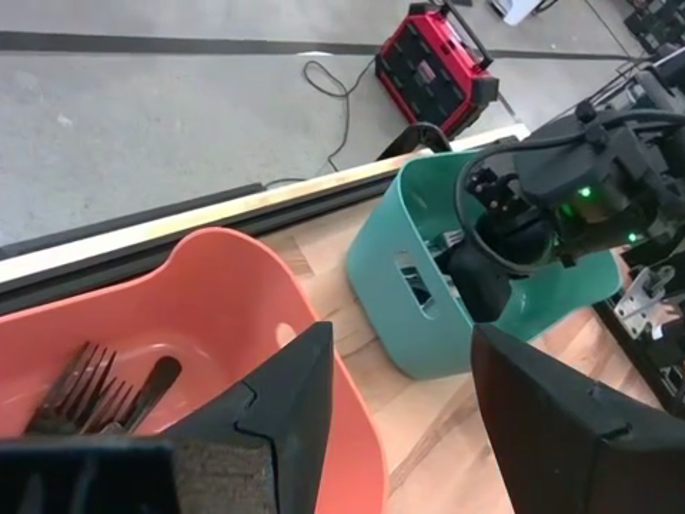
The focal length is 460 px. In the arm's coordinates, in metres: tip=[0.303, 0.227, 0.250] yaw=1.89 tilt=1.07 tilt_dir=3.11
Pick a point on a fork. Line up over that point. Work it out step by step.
Fork: at (80, 406)
Spot straight below the gripper: (171, 494)
Offset right in the picture ≈ -0.064 m
Offset up in the picture ≈ 0.041 m
Picture right, in the arm's axes = (cos(yaw), sin(yaw)) = (cos(1.89), sin(1.89)) = (-0.314, 0.949)
Picture up, in the arm's axes = (-sin(yaw), cos(yaw)) = (-0.949, -0.314)
Move = offset right × picture right + offset up × picture up = -0.064 × (-0.314, 0.949) + 0.041 × (-0.949, -0.314) = (-0.019, -0.074) m
Target = tip + move = (0.303, 0.227) + (-0.019, -0.074) = (0.284, 0.153) m
Distance to move = √((-0.019)² + (-0.074)²) = 0.076 m
Lined up already (within 0.02 m)? 0.076 ≥ 0.02, so no
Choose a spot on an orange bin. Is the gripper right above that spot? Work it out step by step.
Orange bin: at (217, 307)
Spot straight below the gripper: (171, 494)
Offset right in the picture ≈ -0.006 m, after correcting for the viewing angle (in raw pixels, the point is right of the landing spot)
Offset up in the picture ≈ 0.103 m
Picture right, in the arm's axes = (cos(yaw), sin(yaw)) = (cos(1.89), sin(1.89)) = (-0.314, 0.949)
Picture up, in the arm's axes = (-sin(yaw), cos(yaw)) = (-0.949, -0.314)
Move = offset right × picture right + offset up × picture up = -0.006 × (-0.314, 0.949) + 0.103 × (-0.949, -0.314) = (-0.096, -0.038) m
Target = tip + move = (0.303, 0.227) + (-0.096, -0.038) = (0.207, 0.189) m
Distance to move = √((-0.096)² + (-0.038)²) = 0.103 m
Lined up (within 0.02 m)? 0.103 ≥ 0.02, so no
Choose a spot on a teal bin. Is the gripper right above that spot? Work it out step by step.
Teal bin: at (423, 326)
Spot straight below the gripper: (171, 494)
Offset right in the picture ≈ 0.153 m
Offset up in the picture ≈ 0.125 m
Picture right, in the arm's axes = (cos(yaw), sin(yaw)) = (cos(1.89), sin(1.89)) = (-0.314, 0.949)
Picture up, in the arm's axes = (-sin(yaw), cos(yaw)) = (-0.949, -0.314)
Move = offset right × picture right + offset up × picture up = 0.153 × (-0.314, 0.949) + 0.125 × (-0.949, -0.314) = (-0.167, 0.106) m
Target = tip + move = (0.303, 0.227) + (-0.167, 0.106) = (0.136, 0.333) m
Distance to move = √((-0.167)² + 0.106²) = 0.198 m
Lined up (within 0.02 m)? 0.198 ≥ 0.02, so no
